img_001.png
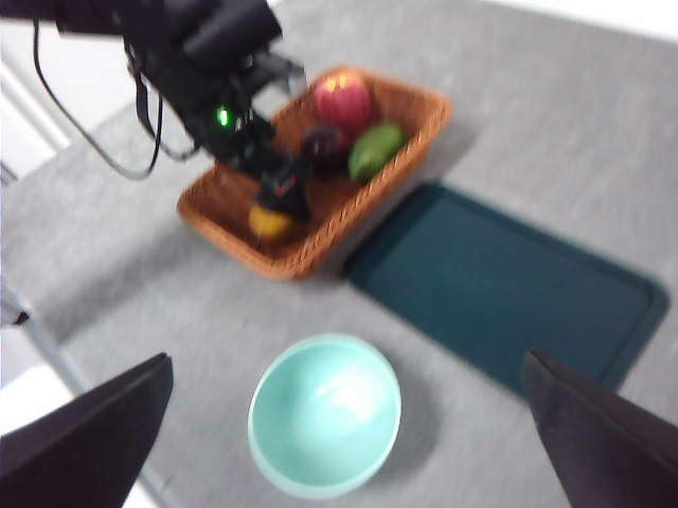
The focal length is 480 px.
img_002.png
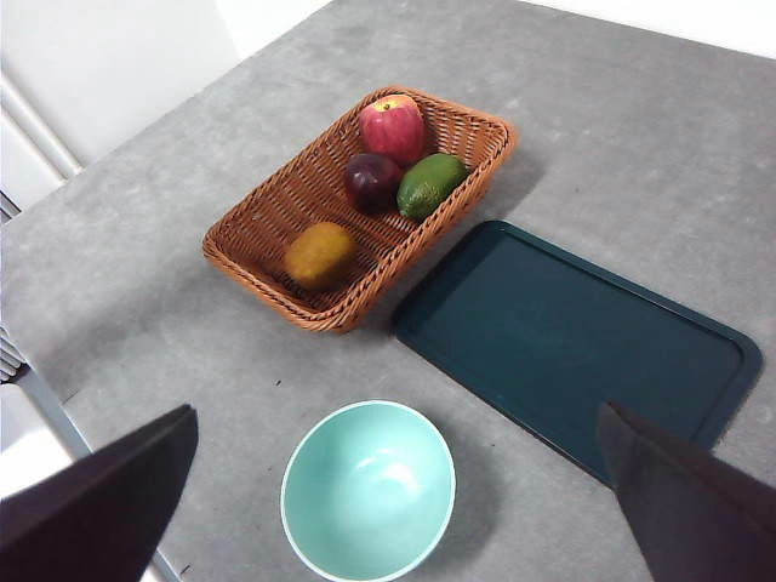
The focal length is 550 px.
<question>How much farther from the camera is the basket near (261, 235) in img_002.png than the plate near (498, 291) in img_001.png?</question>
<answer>122 millimeters.</answer>
